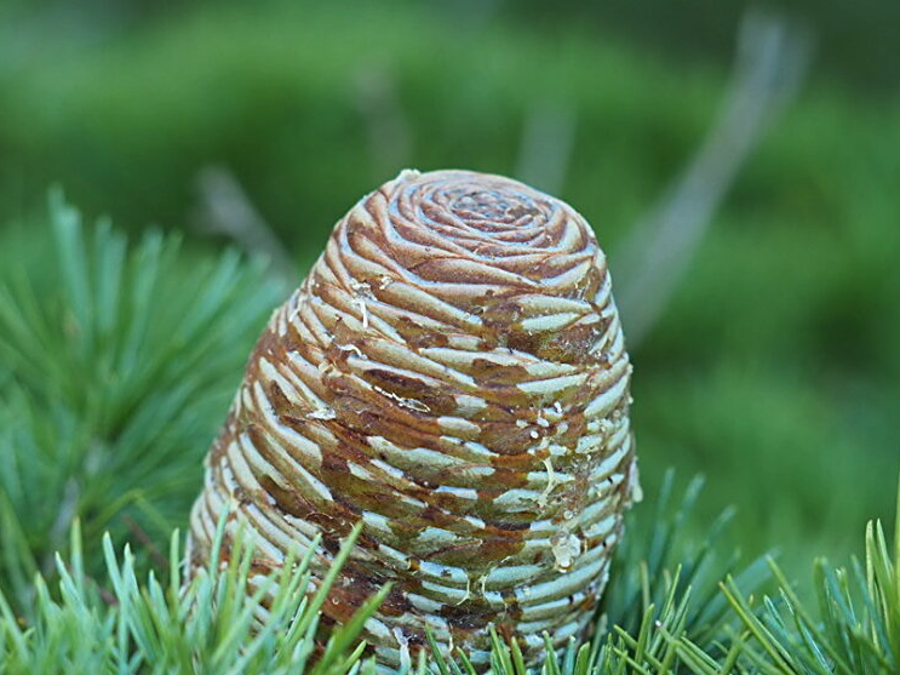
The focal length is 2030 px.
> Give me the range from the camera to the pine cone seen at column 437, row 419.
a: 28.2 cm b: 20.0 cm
a
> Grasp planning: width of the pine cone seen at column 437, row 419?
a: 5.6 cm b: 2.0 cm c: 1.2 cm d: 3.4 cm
a
